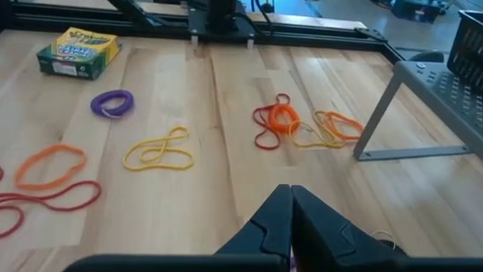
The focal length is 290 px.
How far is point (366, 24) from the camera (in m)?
3.363
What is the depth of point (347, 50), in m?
0.647
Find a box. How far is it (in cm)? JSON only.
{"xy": [79, 56], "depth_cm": 41.4}
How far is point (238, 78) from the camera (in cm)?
48.7
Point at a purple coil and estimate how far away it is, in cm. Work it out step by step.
Pixel: (111, 112)
Opposite edges: (91, 104), (133, 104)
Size in pixels = 133 - 91 = 42 px
Actual size ~ 5.2 cm
Depth = focal length * actual size / size in pixels = 290 * 5.2 / 42 = 35.9 cm
